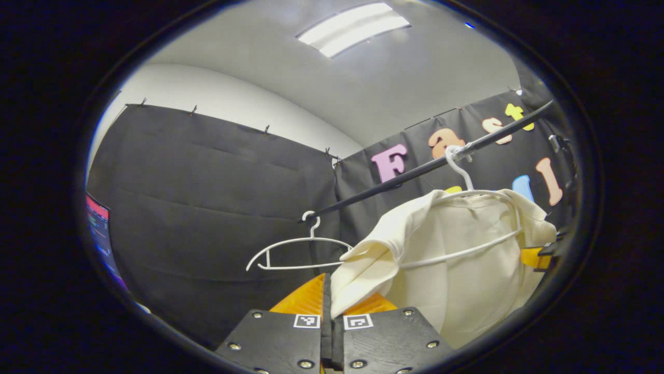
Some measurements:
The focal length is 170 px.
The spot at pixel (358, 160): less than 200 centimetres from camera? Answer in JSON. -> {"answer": true}
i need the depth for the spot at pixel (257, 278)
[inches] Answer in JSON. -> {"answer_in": 25.7}
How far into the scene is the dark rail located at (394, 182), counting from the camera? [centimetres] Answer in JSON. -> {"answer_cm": 31.7}
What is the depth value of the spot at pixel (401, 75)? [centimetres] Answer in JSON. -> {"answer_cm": 154.9}
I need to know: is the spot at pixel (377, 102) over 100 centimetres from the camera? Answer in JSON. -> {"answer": true}
